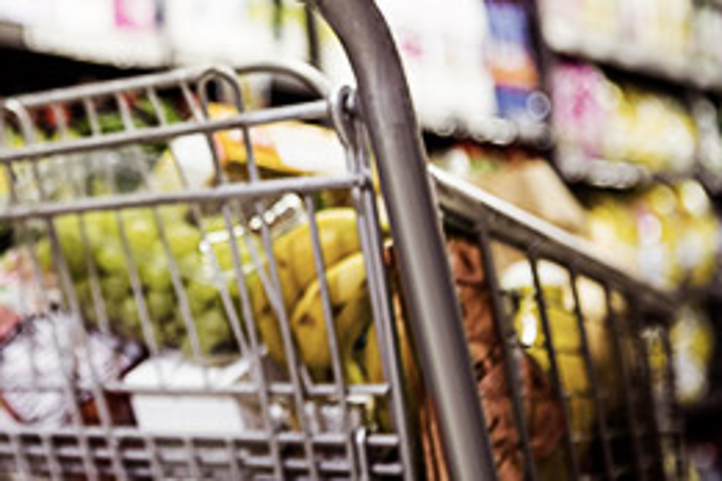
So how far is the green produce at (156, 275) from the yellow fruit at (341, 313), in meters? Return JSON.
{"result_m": 0.16}
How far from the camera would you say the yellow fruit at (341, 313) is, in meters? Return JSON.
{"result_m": 1.52}
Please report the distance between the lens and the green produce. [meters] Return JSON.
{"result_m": 1.61}
